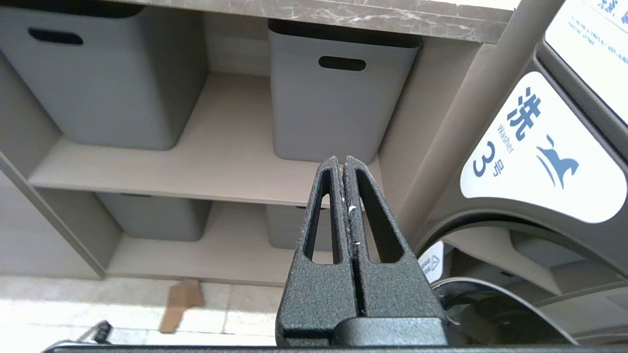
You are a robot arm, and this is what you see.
how far is the tubs @ (338, 98) from the shelf @ (196, 162) in real life
Options: 60 cm | 35 cm
Answer: 35 cm
Is pixel (303, 140) set back farther from the camera than the tubs @ (338, 98)?
Options: Yes | No
Answer: Yes
Which is further into the scene, pixel (34, 146) or pixel (508, 62)?
Options: pixel (508, 62) | pixel (34, 146)
Answer: pixel (34, 146)
What distance separates the shelf @ (196, 162) from the camera?
Options: 36 cm | 71 cm
Answer: 71 cm
Tell me which of pixel (177, 245) and pixel (45, 17) is more distant from the lens.
Options: pixel (45, 17) | pixel (177, 245)
Answer: pixel (177, 245)
